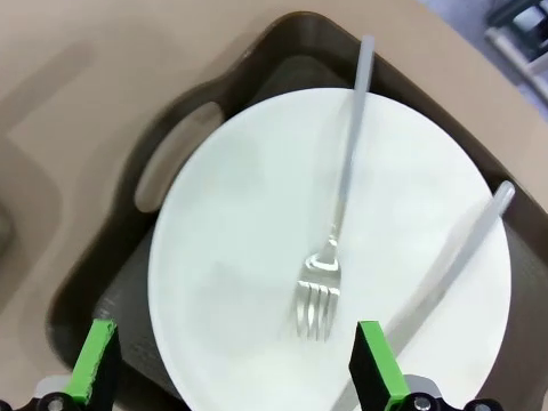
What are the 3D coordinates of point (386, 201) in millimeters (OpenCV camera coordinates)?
(77, -3, 278)

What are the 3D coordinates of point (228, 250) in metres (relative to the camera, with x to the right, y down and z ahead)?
(-0.027, 0.027, 0.249)

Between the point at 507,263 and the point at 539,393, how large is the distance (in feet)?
0.474

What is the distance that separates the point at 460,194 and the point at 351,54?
13.3 centimetres

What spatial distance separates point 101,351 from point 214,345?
134mm

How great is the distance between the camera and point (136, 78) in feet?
0.889

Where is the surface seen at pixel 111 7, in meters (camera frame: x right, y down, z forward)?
(-0.122, -0.153, 0.275)

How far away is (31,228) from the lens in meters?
0.240

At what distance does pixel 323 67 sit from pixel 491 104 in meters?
0.164

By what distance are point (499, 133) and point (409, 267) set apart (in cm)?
16.3

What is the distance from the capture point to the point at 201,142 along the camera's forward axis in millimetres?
273

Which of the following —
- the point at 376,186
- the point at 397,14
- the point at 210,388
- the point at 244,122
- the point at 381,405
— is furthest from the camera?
the point at 397,14

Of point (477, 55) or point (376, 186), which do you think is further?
point (477, 55)

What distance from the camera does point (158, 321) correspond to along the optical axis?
0.228 meters

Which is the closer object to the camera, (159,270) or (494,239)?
(159,270)

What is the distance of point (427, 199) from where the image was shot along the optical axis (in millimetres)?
283

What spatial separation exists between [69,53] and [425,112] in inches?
10.95

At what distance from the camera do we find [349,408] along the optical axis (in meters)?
0.252

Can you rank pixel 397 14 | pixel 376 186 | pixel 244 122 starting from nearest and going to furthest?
pixel 244 122, pixel 376 186, pixel 397 14

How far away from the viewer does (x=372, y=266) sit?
272 millimetres

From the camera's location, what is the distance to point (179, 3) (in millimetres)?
287

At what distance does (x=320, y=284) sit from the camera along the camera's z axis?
0.260 meters
